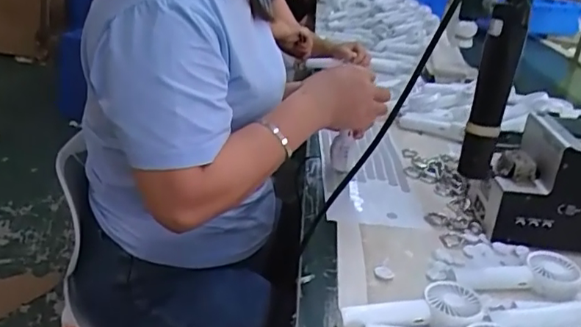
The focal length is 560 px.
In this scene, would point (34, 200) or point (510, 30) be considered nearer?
point (510, 30)

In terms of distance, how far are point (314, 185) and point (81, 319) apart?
40.1 centimetres

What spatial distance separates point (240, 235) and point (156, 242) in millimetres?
124

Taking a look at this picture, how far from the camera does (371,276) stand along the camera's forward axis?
24.97 inches

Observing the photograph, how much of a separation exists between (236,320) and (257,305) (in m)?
0.041

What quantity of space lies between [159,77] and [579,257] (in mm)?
559

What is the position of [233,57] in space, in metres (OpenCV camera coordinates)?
(-0.068, -0.127, 0.663)

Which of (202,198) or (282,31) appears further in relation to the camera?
(282,31)

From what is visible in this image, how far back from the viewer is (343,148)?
0.852m

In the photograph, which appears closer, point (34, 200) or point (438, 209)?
point (438, 209)

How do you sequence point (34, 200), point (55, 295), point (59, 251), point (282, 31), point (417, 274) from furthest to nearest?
1. point (34, 200)
2. point (59, 251)
3. point (55, 295)
4. point (282, 31)
5. point (417, 274)

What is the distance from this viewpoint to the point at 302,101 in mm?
710

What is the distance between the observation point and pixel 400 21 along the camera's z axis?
5.772 feet

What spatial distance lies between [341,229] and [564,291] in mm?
257

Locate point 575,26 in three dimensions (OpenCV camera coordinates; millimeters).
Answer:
(1022, -493, 2069)

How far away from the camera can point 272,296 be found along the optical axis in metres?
0.821

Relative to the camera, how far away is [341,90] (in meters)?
0.708

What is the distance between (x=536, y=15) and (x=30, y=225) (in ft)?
6.243

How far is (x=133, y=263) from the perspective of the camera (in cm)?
75.5

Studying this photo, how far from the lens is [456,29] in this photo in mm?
1355

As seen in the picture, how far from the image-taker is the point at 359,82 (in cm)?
72.2

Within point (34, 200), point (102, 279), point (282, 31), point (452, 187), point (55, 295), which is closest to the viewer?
point (102, 279)

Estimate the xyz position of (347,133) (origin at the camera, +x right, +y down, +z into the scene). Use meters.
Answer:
(0.083, -0.045, 0.833)
